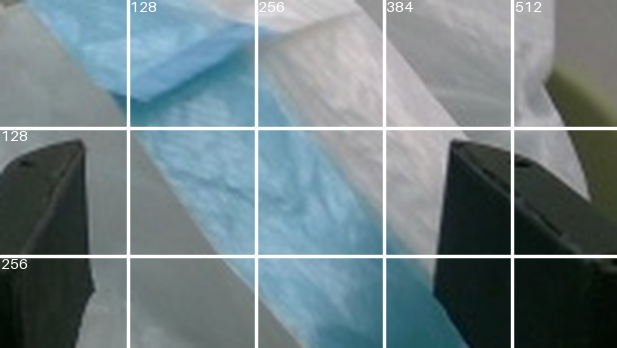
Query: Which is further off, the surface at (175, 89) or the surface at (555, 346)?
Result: surface at (175, 89)
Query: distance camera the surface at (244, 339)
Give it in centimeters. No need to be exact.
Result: 13
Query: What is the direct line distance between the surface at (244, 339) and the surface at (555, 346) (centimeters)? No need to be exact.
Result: 6
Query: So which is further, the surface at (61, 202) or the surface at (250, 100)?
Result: surface at (250, 100)
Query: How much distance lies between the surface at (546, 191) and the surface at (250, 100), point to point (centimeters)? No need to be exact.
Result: 6
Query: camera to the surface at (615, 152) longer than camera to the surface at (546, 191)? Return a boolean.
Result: true
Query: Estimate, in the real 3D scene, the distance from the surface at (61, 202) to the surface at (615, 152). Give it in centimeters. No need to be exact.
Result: 17
